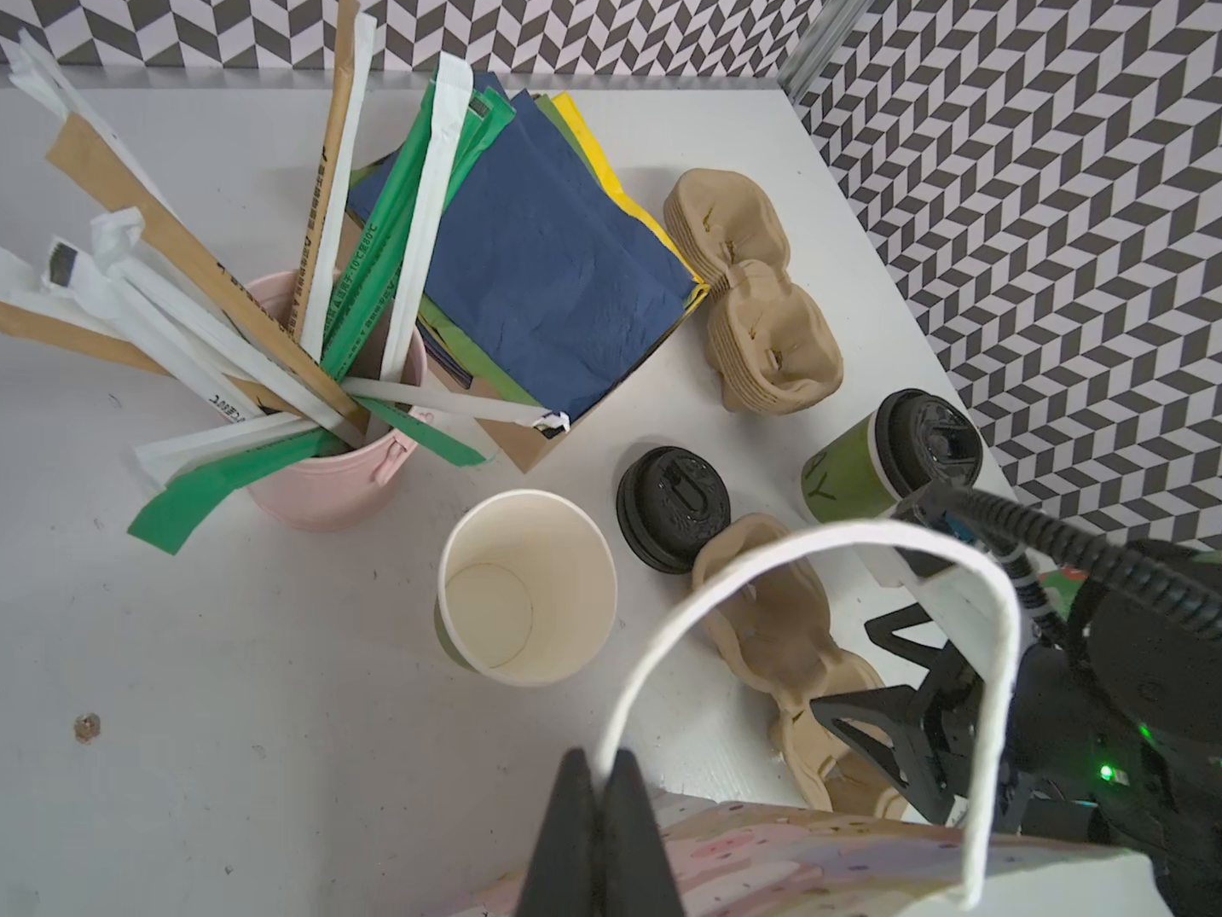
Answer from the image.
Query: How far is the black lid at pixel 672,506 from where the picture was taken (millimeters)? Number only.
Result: 421
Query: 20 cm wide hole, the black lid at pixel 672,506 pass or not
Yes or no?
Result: Yes.
